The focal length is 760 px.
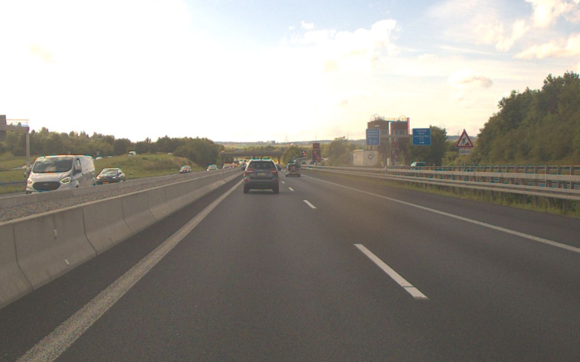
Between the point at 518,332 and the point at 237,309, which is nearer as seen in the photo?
the point at 518,332

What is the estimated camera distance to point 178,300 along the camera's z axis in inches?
338

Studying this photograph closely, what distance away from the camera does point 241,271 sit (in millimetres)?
10908

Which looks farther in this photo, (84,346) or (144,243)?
(144,243)

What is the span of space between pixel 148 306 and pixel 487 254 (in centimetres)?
703

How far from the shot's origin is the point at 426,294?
29.8 feet

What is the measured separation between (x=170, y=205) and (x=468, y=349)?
17353mm

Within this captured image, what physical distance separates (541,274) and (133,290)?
5601 millimetres

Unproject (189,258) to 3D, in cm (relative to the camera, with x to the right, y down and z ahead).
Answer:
(-162, 120, 1229)

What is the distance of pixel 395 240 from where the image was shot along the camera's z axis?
50.3ft

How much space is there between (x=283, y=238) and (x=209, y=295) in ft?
22.4

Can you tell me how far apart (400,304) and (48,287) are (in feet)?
13.8

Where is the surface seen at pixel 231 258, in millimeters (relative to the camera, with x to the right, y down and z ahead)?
(-929, 1186, 12175)

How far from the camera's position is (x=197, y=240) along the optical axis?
594 inches

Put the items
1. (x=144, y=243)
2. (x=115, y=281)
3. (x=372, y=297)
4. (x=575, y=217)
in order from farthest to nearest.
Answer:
(x=575, y=217) > (x=144, y=243) > (x=115, y=281) > (x=372, y=297)

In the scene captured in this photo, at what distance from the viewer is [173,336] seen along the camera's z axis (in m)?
6.83

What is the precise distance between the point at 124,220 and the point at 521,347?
10769mm

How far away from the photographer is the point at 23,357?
6.03 m

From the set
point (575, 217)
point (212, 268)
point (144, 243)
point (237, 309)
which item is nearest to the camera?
point (237, 309)

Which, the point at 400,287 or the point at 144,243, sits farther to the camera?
the point at 144,243

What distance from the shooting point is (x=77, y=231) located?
11.8m

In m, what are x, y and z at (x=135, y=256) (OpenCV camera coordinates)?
(-2.60, 1.20, 12.76)

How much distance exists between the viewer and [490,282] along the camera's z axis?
395 inches
